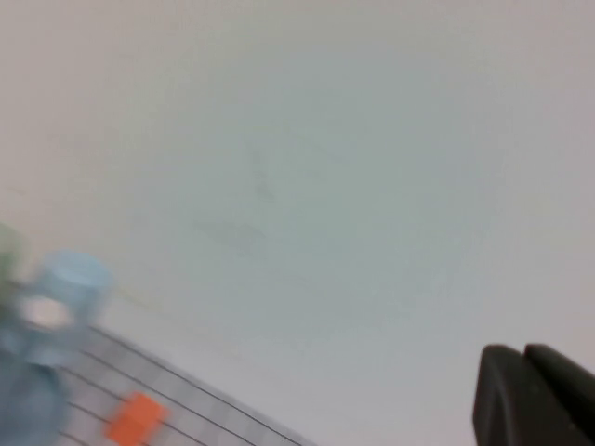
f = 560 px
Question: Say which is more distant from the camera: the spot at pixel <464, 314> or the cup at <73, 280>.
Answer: The spot at pixel <464, 314>.

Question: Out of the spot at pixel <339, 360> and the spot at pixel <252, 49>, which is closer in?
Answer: The spot at pixel <252, 49>.

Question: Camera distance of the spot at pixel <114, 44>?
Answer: About 53 centimetres.

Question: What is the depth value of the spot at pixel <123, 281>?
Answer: About 60 centimetres.

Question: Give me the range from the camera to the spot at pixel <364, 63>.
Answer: About 51 centimetres.

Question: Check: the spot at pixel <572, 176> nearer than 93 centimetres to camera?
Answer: Yes.

